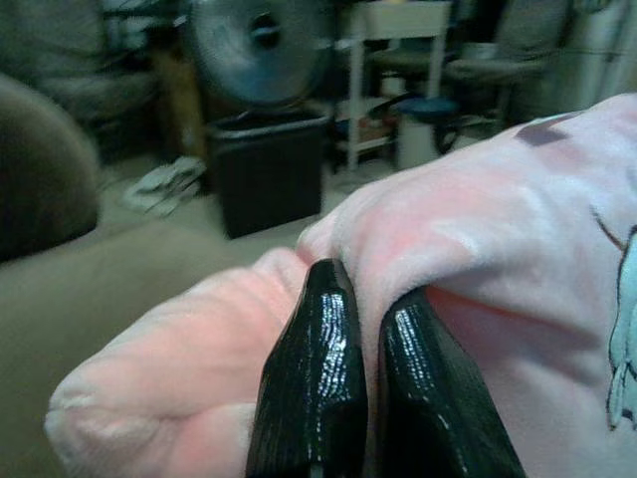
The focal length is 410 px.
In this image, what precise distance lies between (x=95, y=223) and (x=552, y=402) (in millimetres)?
746

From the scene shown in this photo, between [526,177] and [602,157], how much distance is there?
0.05m

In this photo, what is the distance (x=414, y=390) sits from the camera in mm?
61

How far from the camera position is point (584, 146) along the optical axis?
0.15 metres

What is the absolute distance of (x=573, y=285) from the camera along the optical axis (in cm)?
10.6

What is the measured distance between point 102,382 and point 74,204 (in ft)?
2.19

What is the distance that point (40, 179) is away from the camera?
60.7 centimetres

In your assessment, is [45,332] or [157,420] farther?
[45,332]

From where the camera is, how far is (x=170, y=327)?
10.9 cm

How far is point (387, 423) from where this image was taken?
0.212 feet

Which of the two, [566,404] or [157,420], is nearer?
[157,420]

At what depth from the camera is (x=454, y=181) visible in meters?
0.11

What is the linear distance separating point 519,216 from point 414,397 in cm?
6.4

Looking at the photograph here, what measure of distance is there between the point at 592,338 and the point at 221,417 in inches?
3.80

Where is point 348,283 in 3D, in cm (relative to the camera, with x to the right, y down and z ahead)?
(0.5, 0.8, 7.4)

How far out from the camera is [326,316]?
0.07 m

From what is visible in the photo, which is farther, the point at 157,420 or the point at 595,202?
the point at 595,202

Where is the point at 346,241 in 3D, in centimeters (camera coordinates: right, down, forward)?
(0.6, 0.0, 8.7)

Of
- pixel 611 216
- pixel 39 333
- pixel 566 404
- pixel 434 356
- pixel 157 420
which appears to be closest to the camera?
pixel 434 356

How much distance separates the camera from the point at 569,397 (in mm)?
106

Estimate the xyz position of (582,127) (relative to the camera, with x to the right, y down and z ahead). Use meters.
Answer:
(0.106, -0.045, 0.164)

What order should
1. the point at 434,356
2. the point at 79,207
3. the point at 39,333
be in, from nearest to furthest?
the point at 434,356 → the point at 39,333 → the point at 79,207

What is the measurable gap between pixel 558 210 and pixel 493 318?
4.5cm
